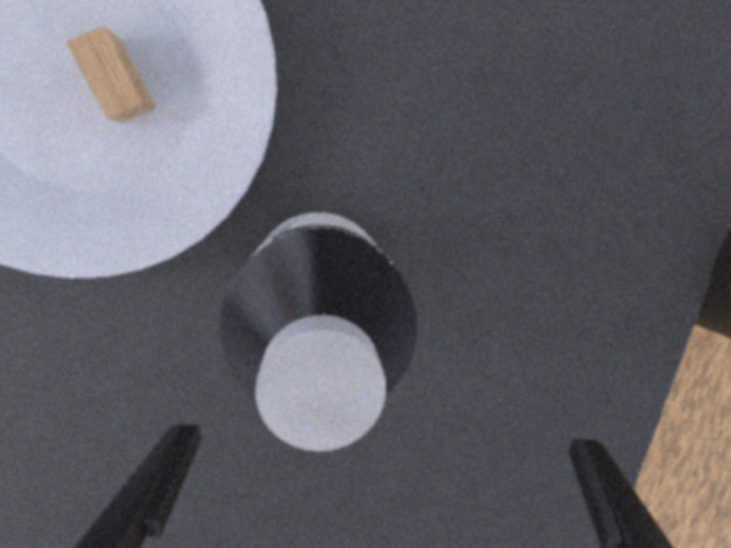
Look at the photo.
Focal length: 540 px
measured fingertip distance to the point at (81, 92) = 24 centimetres
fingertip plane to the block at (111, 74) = 17 centimetres
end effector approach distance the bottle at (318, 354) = 2 centimetres
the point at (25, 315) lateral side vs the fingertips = left
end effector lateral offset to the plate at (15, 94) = left by 18 centimetres
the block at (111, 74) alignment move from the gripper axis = left by 12 centimetres, up by 4 centimetres
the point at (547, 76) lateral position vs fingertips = right by 8 centimetres
